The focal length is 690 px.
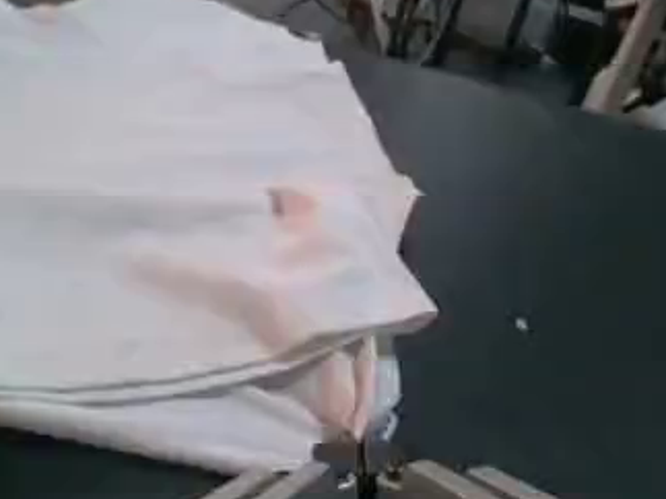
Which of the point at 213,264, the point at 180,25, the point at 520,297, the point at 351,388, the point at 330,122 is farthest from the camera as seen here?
the point at 180,25

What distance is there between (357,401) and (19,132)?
233 mm

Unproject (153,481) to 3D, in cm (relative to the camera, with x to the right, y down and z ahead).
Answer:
(-5.3, 6.9, 19.7)

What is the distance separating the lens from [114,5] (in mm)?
511

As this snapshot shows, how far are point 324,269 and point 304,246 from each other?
0.070 ft

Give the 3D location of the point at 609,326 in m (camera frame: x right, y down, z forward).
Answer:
(0.133, 0.037, 0.327)

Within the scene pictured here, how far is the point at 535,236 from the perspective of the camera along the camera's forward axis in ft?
1.259

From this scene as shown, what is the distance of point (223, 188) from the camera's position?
32.9cm

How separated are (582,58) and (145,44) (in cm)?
361.9

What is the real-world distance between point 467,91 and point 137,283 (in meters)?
0.379

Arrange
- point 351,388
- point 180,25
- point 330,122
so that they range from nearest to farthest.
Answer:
point 351,388 < point 330,122 < point 180,25

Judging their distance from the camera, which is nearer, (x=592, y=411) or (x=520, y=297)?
(x=592, y=411)

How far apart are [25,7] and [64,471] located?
0.402m

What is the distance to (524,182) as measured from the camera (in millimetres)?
442

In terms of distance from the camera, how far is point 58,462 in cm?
19.7

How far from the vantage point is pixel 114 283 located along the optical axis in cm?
26.2

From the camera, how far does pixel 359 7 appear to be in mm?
3359

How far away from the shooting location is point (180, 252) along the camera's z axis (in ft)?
0.914

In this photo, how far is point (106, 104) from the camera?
1.282 ft

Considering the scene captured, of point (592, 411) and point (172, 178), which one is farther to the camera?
point (172, 178)

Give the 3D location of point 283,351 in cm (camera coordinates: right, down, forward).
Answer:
(-1.7, 3.5, 23.3)

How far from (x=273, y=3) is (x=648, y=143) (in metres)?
3.176
